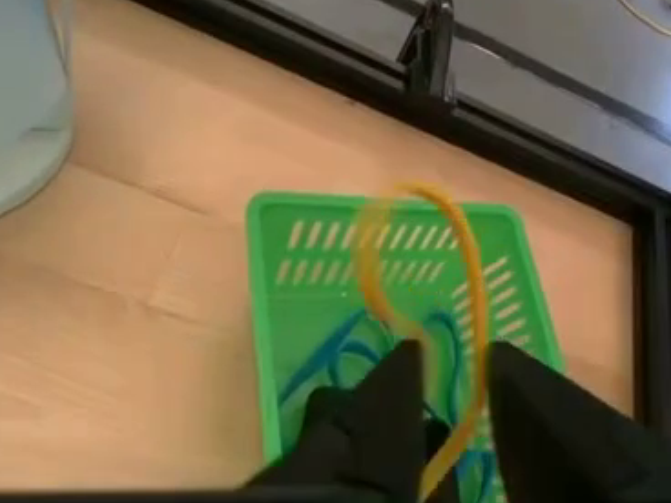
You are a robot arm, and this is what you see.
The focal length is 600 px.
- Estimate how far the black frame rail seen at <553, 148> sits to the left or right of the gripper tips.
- 2.9 in to the right
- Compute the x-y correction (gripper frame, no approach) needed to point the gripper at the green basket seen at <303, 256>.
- 2.0 in to the left, 0.9 in down
